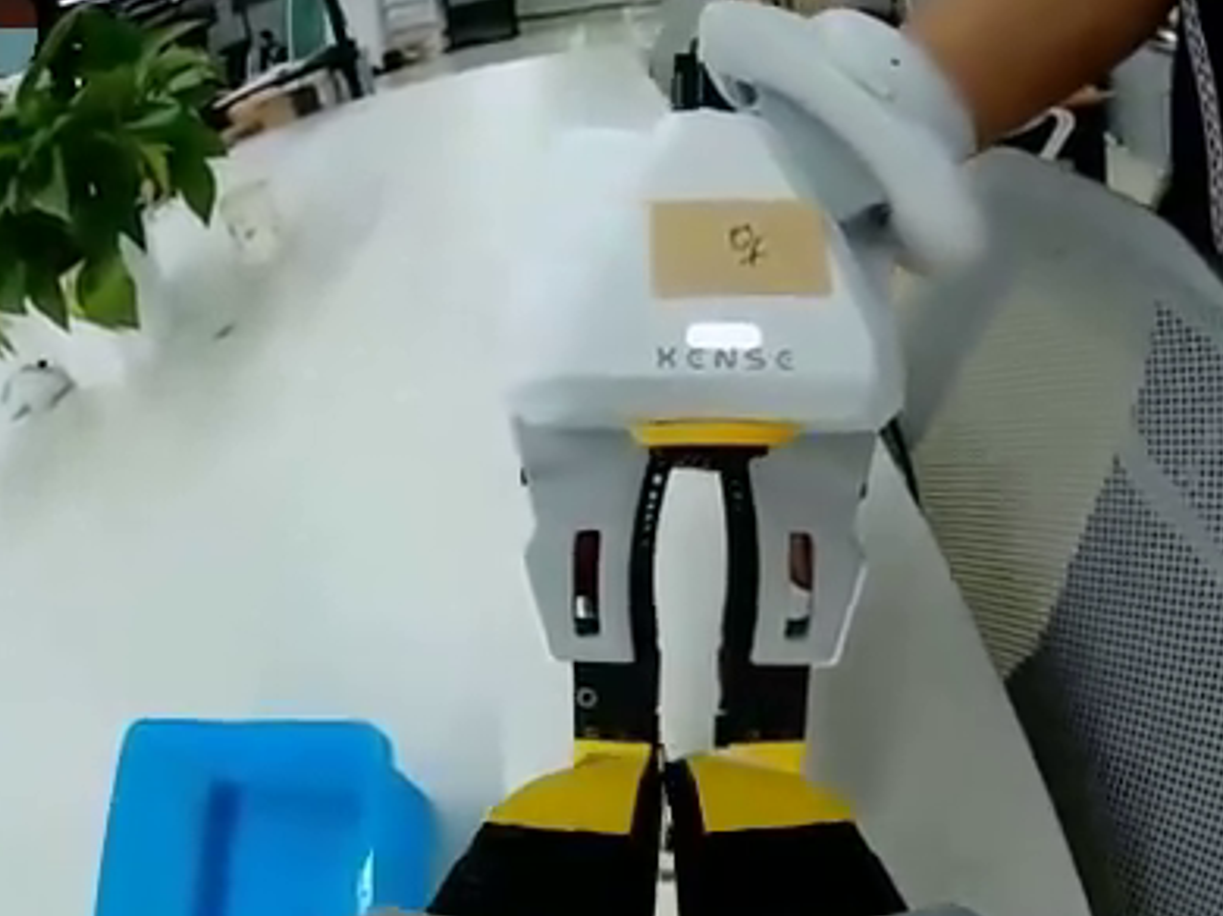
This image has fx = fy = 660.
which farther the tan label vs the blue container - the blue container
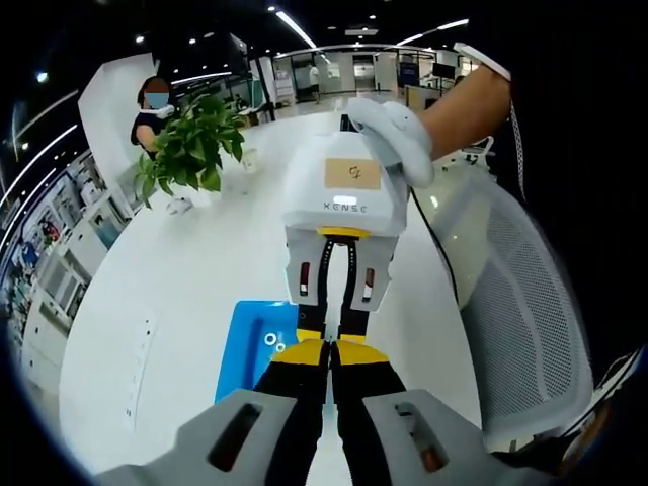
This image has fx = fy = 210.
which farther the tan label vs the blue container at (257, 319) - the blue container
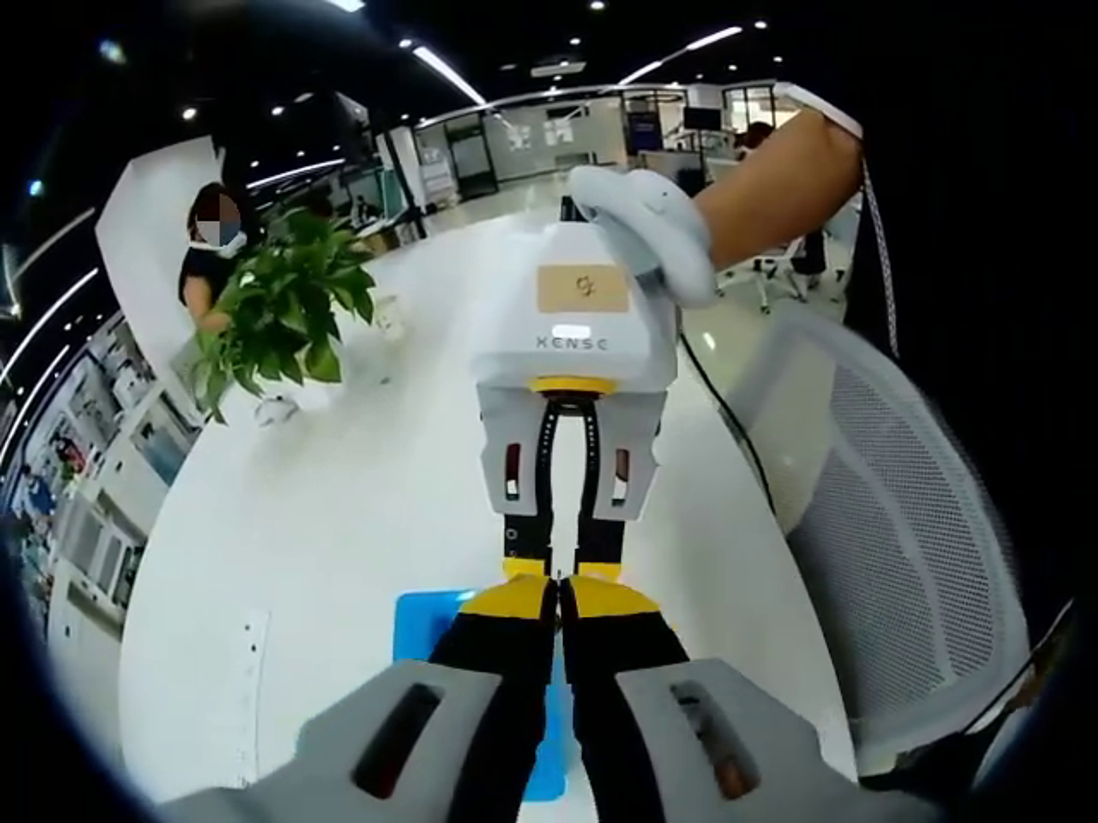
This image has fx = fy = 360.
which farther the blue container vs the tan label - the blue container
